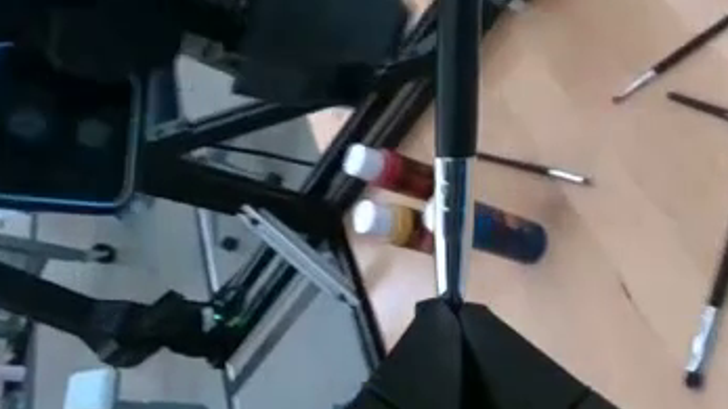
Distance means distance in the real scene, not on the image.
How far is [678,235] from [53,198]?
36.6cm

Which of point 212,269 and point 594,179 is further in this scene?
point 212,269

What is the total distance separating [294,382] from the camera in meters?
2.325

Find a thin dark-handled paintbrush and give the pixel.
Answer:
(454, 55)

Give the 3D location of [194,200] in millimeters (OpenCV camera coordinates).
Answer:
(-164, -4, 670)

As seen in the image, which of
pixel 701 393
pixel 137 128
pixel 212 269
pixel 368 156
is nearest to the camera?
pixel 137 128

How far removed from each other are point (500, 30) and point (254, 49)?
0.460m

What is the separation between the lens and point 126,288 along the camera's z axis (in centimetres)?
396.7

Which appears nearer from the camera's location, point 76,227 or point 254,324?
point 254,324

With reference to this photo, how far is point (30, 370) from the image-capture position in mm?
3630

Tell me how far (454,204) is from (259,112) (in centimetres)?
54.6

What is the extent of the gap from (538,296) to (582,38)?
20.4 centimetres

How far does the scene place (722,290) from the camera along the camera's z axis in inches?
15.38

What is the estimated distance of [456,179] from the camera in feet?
0.330

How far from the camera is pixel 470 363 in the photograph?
0.274 feet

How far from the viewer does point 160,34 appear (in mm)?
198

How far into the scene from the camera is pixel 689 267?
0.413 meters

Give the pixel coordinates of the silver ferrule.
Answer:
[450, 244]

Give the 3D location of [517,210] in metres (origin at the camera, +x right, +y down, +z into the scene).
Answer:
(0.123, 0.005, 0.541)
